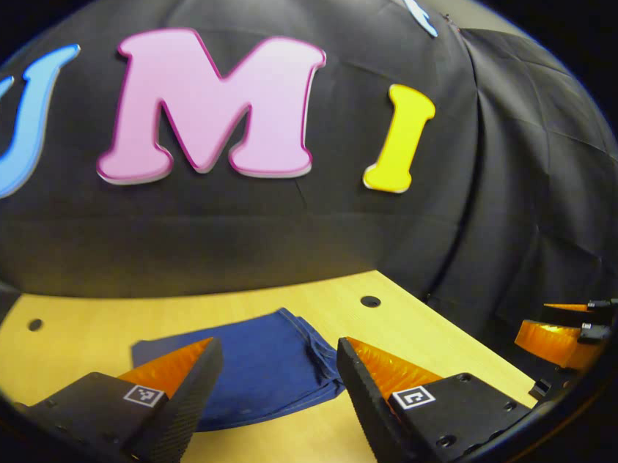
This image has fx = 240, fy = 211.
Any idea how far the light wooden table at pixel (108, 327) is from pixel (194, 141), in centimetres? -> about 47.9 centimetres
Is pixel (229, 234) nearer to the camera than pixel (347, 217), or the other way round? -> pixel (229, 234)
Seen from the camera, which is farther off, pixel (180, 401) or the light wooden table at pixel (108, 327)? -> the light wooden table at pixel (108, 327)
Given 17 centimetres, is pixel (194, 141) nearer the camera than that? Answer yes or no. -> no
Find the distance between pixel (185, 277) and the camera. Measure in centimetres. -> about 45.7 centimetres
